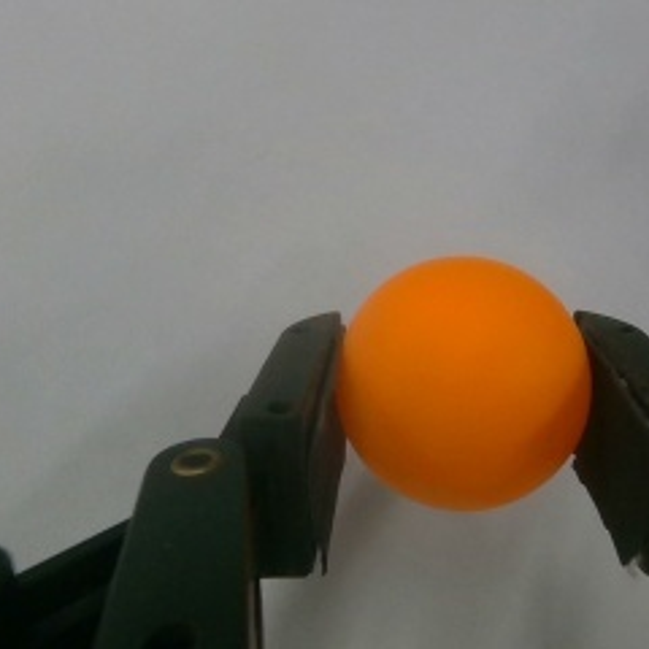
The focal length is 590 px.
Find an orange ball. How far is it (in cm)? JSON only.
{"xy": [466, 369], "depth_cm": 6.9}
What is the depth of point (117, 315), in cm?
14.4
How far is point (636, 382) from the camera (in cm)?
7.5
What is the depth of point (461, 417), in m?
0.069
